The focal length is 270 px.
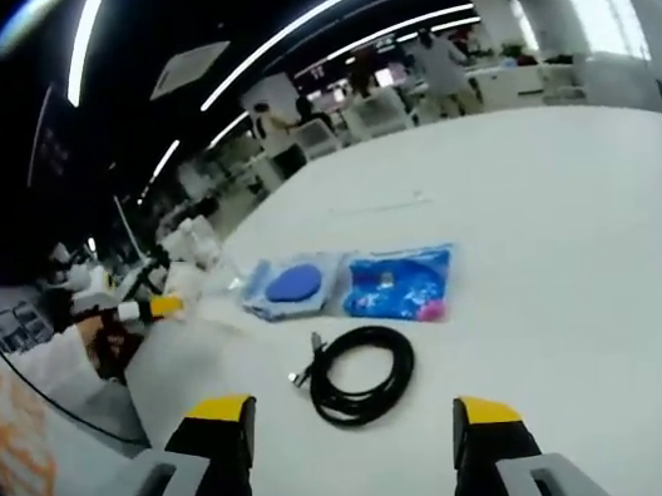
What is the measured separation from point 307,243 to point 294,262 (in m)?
0.078

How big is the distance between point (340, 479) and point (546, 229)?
34.9cm

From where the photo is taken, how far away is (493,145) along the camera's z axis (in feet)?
1.623

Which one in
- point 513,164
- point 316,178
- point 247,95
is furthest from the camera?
point 247,95

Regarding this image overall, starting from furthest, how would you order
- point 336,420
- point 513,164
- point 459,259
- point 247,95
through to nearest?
point 247,95
point 513,164
point 459,259
point 336,420

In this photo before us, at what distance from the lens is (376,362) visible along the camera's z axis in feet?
0.780

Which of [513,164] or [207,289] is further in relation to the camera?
[207,289]

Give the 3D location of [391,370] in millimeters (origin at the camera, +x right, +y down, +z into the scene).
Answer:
(56, 113, 222)

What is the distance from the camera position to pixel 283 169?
11.691ft

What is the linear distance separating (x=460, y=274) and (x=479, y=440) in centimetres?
23.6

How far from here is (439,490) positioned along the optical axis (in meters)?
0.114

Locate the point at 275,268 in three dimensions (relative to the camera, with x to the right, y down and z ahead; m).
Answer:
(-0.103, 0.037, 0.480)

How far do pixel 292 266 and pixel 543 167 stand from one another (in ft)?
1.594

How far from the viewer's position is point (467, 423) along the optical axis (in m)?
0.069

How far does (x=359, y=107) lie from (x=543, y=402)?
2.605 m

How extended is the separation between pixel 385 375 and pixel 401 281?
0.375ft

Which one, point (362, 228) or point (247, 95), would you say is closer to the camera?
point (362, 228)

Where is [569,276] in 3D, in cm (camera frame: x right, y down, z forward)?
(23.9, 2.1, 18.5)

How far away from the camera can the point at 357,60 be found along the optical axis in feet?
8.922

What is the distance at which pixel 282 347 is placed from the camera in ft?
1.052

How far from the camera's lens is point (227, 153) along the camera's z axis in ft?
15.388

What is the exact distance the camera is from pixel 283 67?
13.085 feet

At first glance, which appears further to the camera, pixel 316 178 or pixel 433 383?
pixel 316 178
